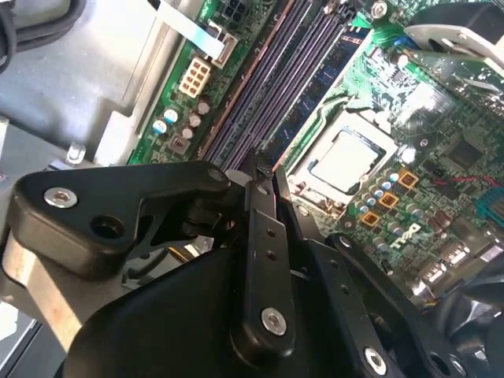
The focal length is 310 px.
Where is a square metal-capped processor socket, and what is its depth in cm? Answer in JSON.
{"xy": [347, 153], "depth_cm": 19.8}
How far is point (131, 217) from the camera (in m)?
0.075
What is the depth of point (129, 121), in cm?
19.6
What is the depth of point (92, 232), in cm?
6.6
